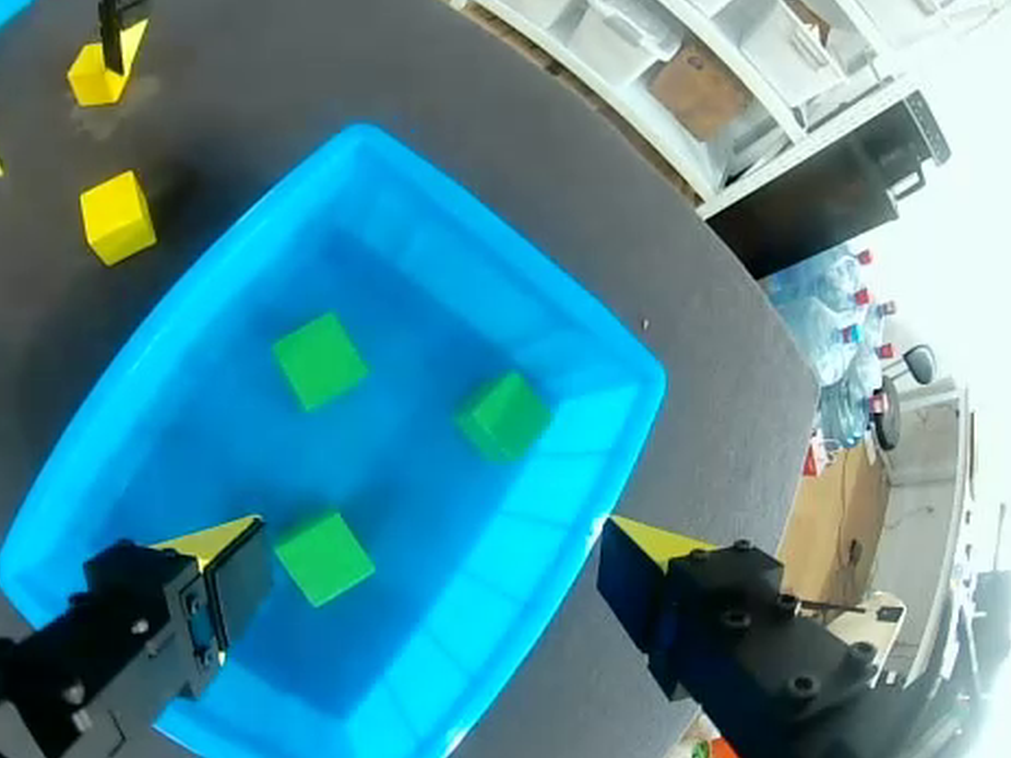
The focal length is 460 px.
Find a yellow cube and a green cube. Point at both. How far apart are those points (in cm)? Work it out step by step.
Yellow cube: pixel (119, 226), depth ≈ 16.2 cm
Green cube: pixel (317, 357), depth ≈ 17.3 cm
Offset across the image ≈ 11.6 cm
Depth offset = 17.3 - 16.2 = 1.1 cm
Straight-line distance = √(offset across the image² + depth offset²) = √(11.6² + 1.1²) = 11.7 cm
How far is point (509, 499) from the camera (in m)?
0.209
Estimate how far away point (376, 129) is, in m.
0.160
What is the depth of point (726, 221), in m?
1.375
